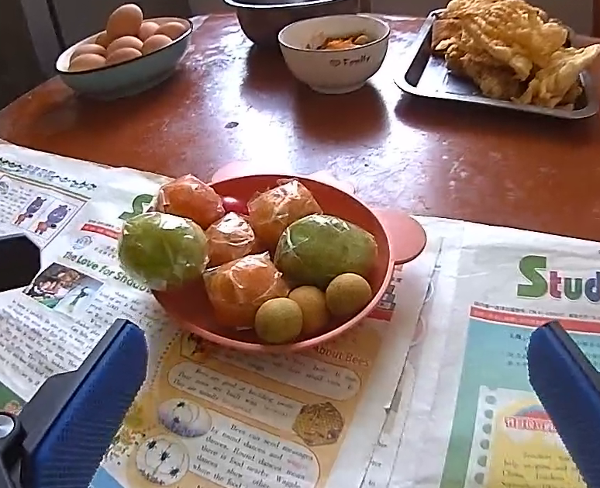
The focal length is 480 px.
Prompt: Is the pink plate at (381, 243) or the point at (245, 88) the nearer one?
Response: pink plate at (381, 243)

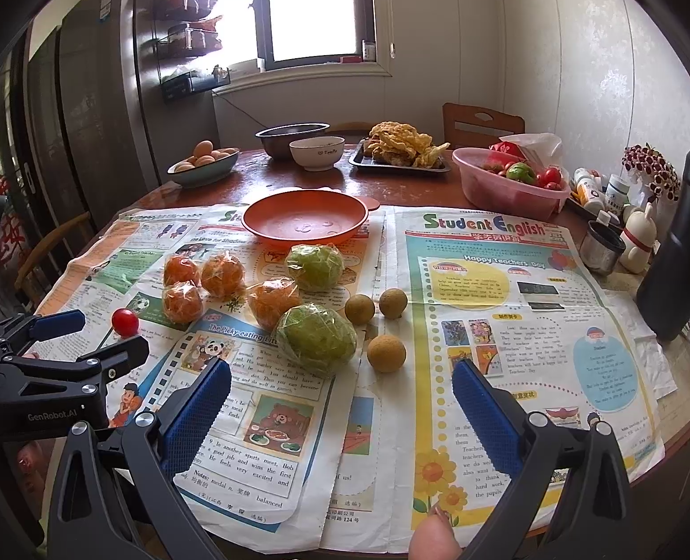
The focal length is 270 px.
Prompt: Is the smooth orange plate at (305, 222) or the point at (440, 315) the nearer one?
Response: point at (440, 315)

